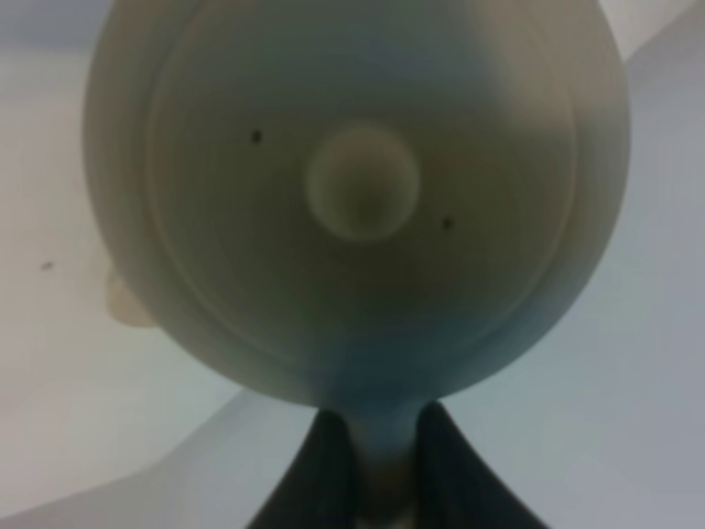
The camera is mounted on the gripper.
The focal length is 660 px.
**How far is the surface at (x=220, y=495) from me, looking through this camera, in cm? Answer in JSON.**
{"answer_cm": 69.4}

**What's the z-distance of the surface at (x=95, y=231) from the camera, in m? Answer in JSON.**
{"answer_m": 0.269}

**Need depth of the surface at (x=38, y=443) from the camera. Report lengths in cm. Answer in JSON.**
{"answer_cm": 47.1}

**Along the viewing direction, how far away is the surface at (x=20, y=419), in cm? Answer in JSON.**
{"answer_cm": 41.0}

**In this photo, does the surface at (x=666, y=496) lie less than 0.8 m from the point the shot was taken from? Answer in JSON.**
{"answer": true}

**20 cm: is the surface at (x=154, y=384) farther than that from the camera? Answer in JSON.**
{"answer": true}

